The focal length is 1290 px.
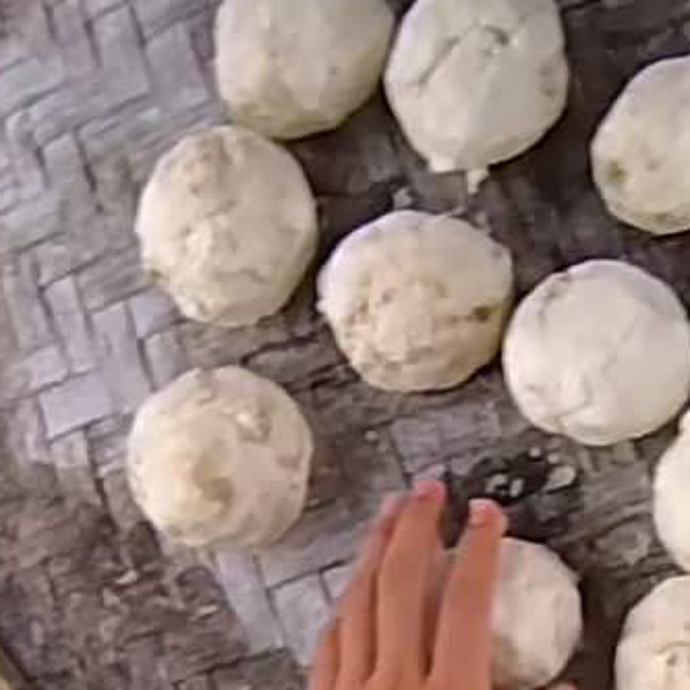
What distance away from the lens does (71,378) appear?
25.79 inches

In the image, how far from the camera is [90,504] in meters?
0.64

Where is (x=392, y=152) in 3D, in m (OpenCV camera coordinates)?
(0.023, -0.090, 0.616)

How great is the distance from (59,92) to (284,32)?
0.17 metres

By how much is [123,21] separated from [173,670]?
1.060 feet

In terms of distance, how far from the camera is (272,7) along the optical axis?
1.895 ft

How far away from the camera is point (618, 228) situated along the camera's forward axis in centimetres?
58.8

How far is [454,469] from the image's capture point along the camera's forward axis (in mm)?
589

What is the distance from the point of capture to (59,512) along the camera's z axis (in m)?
0.65

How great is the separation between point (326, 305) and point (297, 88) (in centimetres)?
9.6

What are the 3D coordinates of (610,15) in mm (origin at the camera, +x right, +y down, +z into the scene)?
(125, -153, 609)

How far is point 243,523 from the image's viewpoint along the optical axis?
570 mm

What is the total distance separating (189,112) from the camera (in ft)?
2.13

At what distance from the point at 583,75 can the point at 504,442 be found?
176 millimetres

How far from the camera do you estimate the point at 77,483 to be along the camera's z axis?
64.6 cm

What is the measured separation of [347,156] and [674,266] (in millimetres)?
162

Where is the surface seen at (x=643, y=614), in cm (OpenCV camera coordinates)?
(12.5, 11.3, 52.6)
